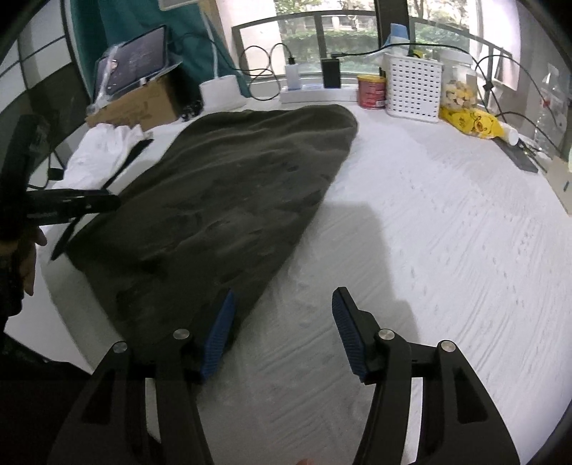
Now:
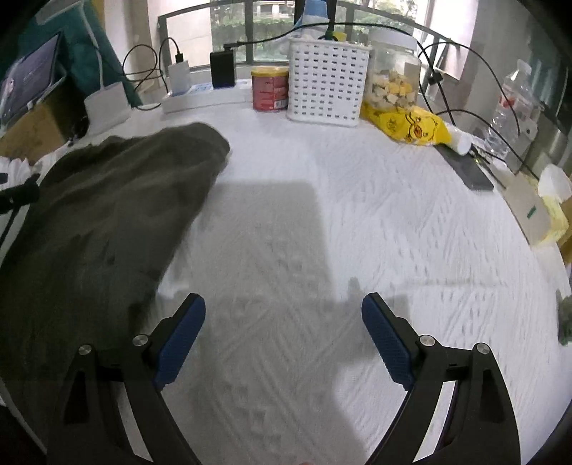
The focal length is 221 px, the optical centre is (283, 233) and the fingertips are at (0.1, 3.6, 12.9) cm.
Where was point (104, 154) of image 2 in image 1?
[249, 119]
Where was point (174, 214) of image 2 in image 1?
[335, 153]
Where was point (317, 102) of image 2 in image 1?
[409, 102]
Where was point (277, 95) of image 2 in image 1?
[378, 96]
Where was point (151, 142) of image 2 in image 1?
[300, 113]
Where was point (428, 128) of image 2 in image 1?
[487, 124]
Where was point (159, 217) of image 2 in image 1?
[326, 152]
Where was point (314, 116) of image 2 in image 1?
[408, 113]
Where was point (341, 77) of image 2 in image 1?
[424, 84]
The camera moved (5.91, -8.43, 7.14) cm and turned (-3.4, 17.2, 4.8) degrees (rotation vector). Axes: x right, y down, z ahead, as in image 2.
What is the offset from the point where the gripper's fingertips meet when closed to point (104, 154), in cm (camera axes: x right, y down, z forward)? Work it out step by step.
Match in image 1: (249, 119)
Lens distortion: too large to triangulate
Depth ≈ 17.6 cm
Right of the camera ≈ -20.2 cm
Down from the camera ≈ -8.9 cm
From the fingertips = (right, down, depth) − fingertips = (-20.2, -8.9, 17.6) − (0.1, 3.6, 12.9) = (-20.3, -12.5, 4.7) cm
Would closing now pinch that exact spot? no
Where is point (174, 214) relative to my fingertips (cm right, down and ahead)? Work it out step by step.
Match in image 1: (335, 153)
Lens distortion: too large to triangulate
Depth ≈ 14.3 cm
Right of the camera ≈ -7.7 cm
Down from the camera ≈ -1.3 cm
From the fingertips = (right, down, depth) − fingertips = (-7.7, -1.3, 14.3) − (0.1, 3.6, 12.9) = (-7.8, -4.9, 1.4) cm
Would closing now pinch that exact spot? no
